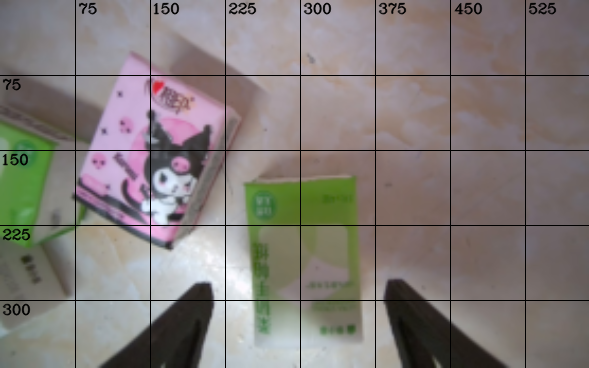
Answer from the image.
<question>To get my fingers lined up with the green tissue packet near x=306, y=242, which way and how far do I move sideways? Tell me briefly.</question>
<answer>Best guess: 0.004 m right.</answer>
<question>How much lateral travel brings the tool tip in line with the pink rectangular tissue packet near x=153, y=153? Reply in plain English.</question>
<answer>0.065 m left to line up with the pink rectangular tissue packet near x=153, y=153.</answer>
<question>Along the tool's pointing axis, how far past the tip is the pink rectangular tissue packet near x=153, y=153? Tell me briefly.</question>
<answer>Still 0.026 m.</answer>
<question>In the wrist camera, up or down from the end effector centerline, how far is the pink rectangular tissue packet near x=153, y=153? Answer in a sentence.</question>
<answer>Jog 0.057 m up.</answer>
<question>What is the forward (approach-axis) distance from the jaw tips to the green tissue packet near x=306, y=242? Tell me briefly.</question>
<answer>The green tissue packet near x=306, y=242: 0.007 m.</answer>
